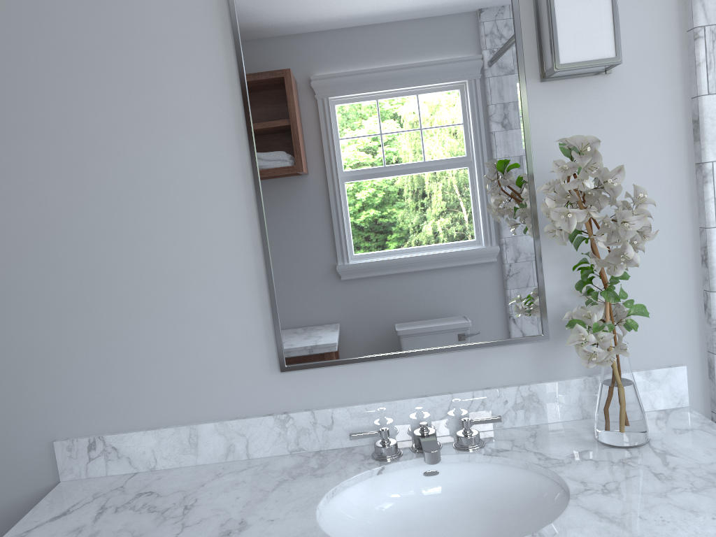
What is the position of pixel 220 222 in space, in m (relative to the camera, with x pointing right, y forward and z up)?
(-0.35, 1.58, 0.12)

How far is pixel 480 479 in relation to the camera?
4.87ft

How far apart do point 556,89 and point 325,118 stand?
1.90 feet

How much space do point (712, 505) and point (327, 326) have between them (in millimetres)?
899

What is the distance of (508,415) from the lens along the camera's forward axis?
5.29 ft

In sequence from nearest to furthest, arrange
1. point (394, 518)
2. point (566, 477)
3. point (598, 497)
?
point (598, 497)
point (566, 477)
point (394, 518)

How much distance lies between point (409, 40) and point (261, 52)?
359 mm

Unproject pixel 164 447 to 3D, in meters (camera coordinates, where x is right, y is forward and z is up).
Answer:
(-0.50, 1.62, -0.47)

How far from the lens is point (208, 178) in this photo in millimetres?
1564

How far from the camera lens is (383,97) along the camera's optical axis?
1518 mm

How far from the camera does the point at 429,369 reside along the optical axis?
1618mm

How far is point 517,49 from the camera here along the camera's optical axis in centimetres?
150

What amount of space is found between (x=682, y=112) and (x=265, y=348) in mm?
1213

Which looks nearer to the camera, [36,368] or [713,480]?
[713,480]

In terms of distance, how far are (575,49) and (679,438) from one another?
0.93m

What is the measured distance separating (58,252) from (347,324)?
760mm

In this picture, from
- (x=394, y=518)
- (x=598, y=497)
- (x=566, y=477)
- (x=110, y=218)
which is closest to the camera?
(x=598, y=497)

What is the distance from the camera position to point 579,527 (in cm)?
112

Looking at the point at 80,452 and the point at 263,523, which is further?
the point at 80,452

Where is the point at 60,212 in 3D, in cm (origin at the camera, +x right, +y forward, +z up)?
(-75, 157, 14)

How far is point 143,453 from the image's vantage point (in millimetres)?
1621

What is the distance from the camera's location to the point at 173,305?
1.60 m

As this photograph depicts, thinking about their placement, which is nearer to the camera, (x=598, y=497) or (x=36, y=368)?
(x=598, y=497)
